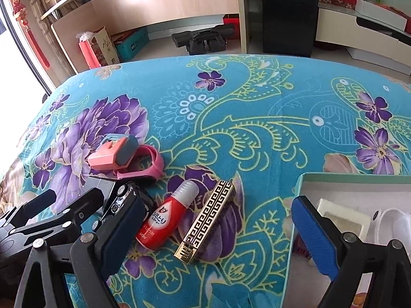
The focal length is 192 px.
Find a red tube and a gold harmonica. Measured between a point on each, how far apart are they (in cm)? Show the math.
Red tube: pixel (167, 216), depth ≈ 15.2 cm
Gold harmonica: pixel (206, 222), depth ≈ 14.7 cm
Difference across the image ≈ 3.4 cm
Depth difference = 15.2 - 14.7 = 0.5 cm
Distance = √(difference across the image² + depth difference²) = √(3.4² + 0.5²) = 3.4 cm
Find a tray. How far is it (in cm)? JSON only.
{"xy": [374, 179], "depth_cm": 13.2}
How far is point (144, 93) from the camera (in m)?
0.28
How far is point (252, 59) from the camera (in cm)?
28.5
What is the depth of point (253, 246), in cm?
14.4
